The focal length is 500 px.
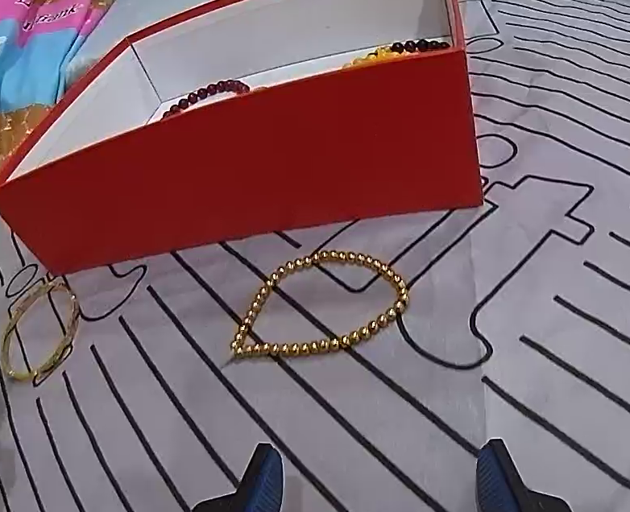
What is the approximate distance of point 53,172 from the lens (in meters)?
0.20

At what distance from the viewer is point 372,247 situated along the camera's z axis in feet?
0.62

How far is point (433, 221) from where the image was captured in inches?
7.38

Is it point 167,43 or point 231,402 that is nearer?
point 231,402

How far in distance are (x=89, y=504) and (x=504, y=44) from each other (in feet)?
1.05

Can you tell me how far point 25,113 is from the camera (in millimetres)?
472

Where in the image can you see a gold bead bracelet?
(325, 304)

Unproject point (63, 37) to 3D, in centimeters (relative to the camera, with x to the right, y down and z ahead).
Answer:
(-31.7, -28.1, 52.4)

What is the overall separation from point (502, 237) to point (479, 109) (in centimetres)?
9.0

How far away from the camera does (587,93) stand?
21.8 cm

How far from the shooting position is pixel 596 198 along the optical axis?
17.0cm

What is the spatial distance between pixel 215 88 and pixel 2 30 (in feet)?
1.39

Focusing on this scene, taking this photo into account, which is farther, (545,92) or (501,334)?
(545,92)

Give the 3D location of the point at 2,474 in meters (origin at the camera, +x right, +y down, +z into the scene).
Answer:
(-0.144, 0.089, 0.176)

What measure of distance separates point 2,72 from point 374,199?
1.790ft

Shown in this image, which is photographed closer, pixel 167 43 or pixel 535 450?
pixel 535 450

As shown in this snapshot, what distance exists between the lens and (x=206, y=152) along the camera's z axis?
0.598 feet

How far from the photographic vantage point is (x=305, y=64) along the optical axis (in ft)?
1.08
